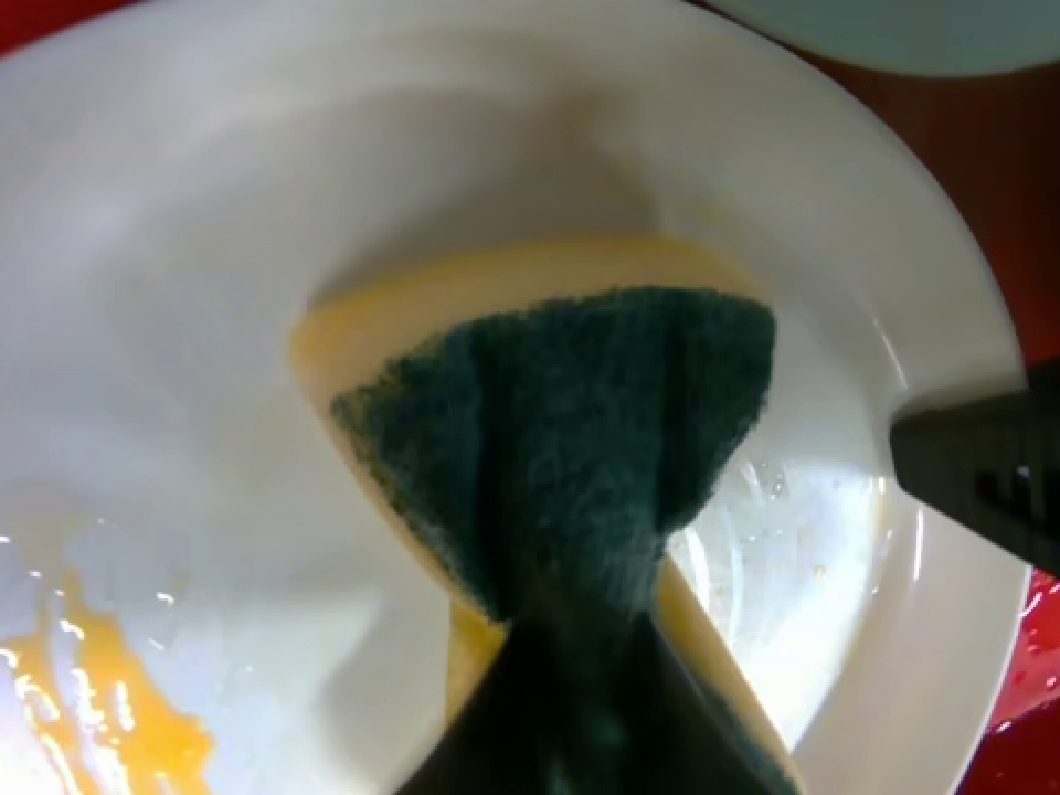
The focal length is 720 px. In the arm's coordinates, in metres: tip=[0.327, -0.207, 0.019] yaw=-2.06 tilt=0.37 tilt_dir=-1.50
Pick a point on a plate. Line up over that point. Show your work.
Plate: at (164, 617)
Spot straight below the gripper: (583, 653)
Error right in the picture ~ -0.054 m
Error up in the picture ~ 0.001 m
Picture right, in the arm's axes = (cos(yaw), sin(yaw)) = (cos(-2.06), sin(-2.06)) = (-0.470, -0.883)
Picture up, in the arm's axes = (-sin(yaw), cos(yaw)) = (0.883, -0.470)
Move = error right * picture right + error up * picture up = -0.054 * (-0.470, -0.883) + 0.001 * (0.883, -0.470) = (0.026, 0.047) m
New position = tip + move = (0.327, -0.207) + (0.026, 0.047) = (0.353, -0.160) m
Distance to move = sqrt(0.026**2 + 0.047**2) = 0.054 m
Lined up to begin with (within 0.02 m)? 0.054 >= 0.02, so no
